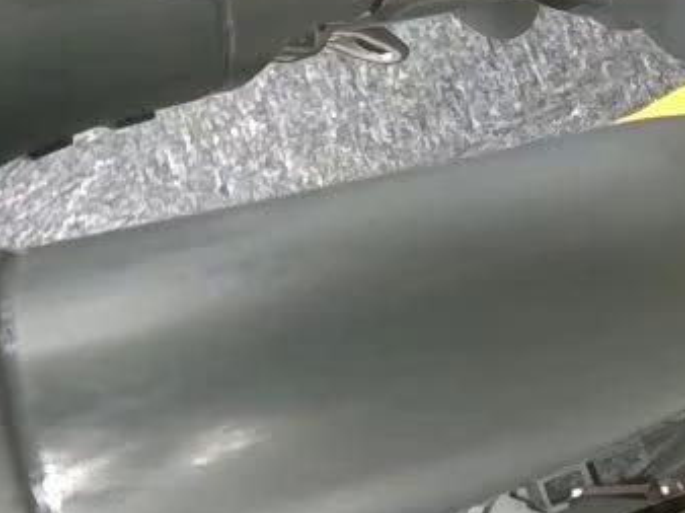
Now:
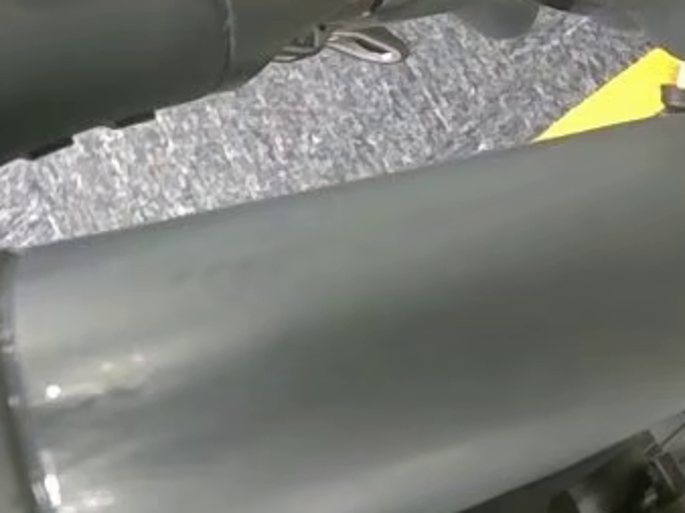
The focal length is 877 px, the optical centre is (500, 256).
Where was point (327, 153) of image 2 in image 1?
[414, 91]
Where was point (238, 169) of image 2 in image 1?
[319, 92]
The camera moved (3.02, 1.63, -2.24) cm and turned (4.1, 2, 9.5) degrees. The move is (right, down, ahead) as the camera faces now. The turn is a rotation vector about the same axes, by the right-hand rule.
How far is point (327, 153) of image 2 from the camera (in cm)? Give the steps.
In image 1: (414, 91)
Lens distortion: small
With the camera's turn undone = (414, 91) rotated by (-4.1, -2, -9.5) degrees = (363, 173)
Shift in x = 363 - 327 = 36 px
Pixels from centre = 363 - 500 = -137 px
Depth = (focal length * move right - pixels from centre * move ahead) / shift = (877 * 3.02 - (-137) * (-2.24)) / 36 = (2648.54 - 306.88) / 36 = 2341.66 / 36 = 65.0 cm
